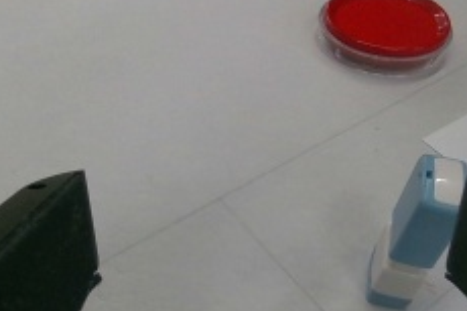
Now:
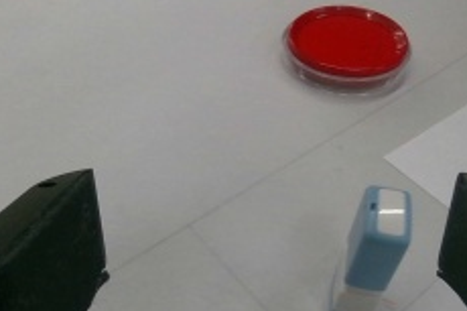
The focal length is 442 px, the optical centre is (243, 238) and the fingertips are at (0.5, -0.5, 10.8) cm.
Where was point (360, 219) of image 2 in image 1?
[412, 189]
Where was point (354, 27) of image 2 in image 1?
[394, 7]
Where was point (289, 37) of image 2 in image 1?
[326, 15]
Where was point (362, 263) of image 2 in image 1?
[411, 236]
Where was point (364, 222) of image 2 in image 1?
[418, 191]
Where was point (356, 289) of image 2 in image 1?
[401, 265]
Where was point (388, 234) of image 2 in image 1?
[445, 203]
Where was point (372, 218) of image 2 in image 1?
[428, 186]
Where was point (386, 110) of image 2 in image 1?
[426, 92]
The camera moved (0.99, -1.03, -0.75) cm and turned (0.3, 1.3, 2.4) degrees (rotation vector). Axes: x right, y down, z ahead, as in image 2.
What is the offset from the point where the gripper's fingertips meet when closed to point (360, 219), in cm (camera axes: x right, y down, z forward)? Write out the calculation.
Same point in image 1: (412, 189)
Lens distortion: small
With the camera's turn undone = (412, 189) rotated by (-0.3, -1.3, -2.4) degrees = (398, 185)
Parallax in x = 398 − 360 = 38 px
Pixels from centre = 398 − 243 = 155 px
Depth = (focal length × move right − pixels from centre × move ahead) ÷ parallax = (442 × 0.99 − 155 × (-0.75)) ÷ 38 = (437.58 − (-116.25)) ÷ 38 = 553.83 ÷ 38 = 14.6 cm
Right of the camera = (x − centre x) × depth ÷ focal length = (360 − 243) × 14.6 ÷ 442 = 3.9 cm
Down from the camera = (y − centre y) × depth ÷ focal length = (219 − 238) × 14.6 ÷ 442 = -0.6 cm
From the fingertips = (right, down, depth) − fingertips = (3.9, -0.6, 14.6) − (0.5, -0.5, 10.8) = (3.4, -0.1, 3.8) cm
Between the fingers? no
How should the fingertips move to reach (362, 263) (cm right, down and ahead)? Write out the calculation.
Same point in image 1: (411, 236)
Lens distortion: small
With the camera's turn undone = (411, 236) rotated by (-0.3, -1.3, -2.4) degrees = (399, 232)
Parallax in x = 399 − 362 = 37 px
Pixels from centre = 399 − 243 = 156 px
Depth = (focal length × move right − pixels from centre × move ahead) ÷ parallax = (442 × 0.99 − 156 × (-0.75)) ÷ 37 = (437.58 − (-117)) ÷ 37 = 554.58 ÷ 37 = 15.0 cm
Right of the camera = (x − centre x) × depth ÷ focal length = (362 − 243) × 15.0 ÷ 442 = 4.0 cm
Down from the camera = (y − centre y) × depth ÷ focal length = (263 − 238) × 15.0 ÷ 442 = 0.8 cm
From the fingertips = (right, down, depth) − fingertips = (4.0, 0.8, 15.0) − (0.5, -0.5, 10.8) = (3.5, 1.3, 4.2) cm
Between the fingers? no
